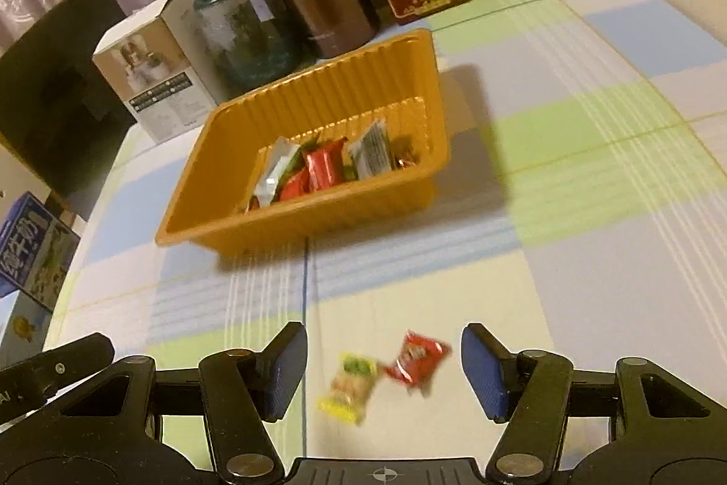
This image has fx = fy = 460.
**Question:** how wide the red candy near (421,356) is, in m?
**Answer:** 0.025 m

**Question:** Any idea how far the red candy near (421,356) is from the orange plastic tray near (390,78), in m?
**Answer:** 0.300 m

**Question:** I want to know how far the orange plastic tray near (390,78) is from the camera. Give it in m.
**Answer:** 0.467 m

